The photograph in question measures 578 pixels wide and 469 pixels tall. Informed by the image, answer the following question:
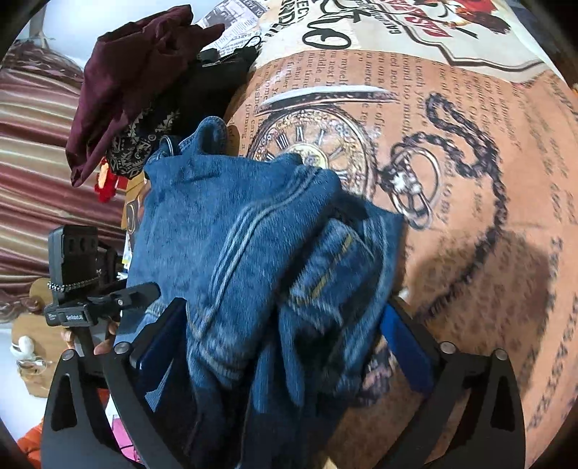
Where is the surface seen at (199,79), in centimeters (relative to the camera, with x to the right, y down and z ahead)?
(-9.2, -17.8, 18.9)

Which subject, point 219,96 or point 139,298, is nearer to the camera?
point 139,298

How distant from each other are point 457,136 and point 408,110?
3.5 cm

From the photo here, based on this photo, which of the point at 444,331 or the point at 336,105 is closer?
the point at 444,331

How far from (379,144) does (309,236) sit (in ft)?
0.25

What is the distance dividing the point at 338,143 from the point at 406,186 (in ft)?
0.17

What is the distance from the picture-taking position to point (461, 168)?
84 mm

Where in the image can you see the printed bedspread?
(470, 173)

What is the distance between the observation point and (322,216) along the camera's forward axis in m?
0.09

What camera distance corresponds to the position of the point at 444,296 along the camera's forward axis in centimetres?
8.5

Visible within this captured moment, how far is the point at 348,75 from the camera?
12.2 centimetres

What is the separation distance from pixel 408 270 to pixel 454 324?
1.56 inches

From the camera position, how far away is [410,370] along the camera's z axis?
0.212 ft

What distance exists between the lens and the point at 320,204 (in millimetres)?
90

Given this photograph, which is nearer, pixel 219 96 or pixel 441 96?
pixel 441 96

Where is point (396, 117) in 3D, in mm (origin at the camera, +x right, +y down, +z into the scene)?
(70, -75, 109)

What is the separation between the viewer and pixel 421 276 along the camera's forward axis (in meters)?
0.10

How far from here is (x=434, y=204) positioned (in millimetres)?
92
